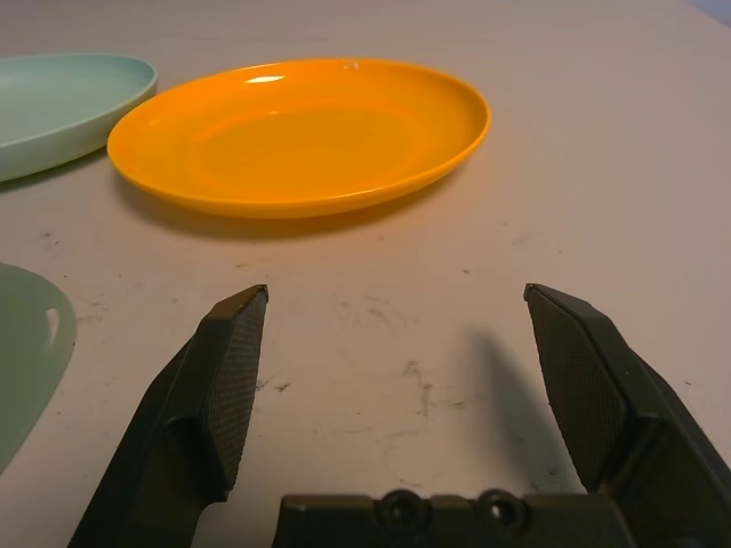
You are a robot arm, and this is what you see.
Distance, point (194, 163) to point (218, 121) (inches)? 1.9 in.
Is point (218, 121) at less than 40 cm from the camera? Yes.
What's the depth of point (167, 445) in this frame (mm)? 79 mm.
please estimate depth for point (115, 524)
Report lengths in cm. 6.3 cm.
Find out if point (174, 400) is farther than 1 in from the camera Yes.
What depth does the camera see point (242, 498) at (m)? 0.112 m.
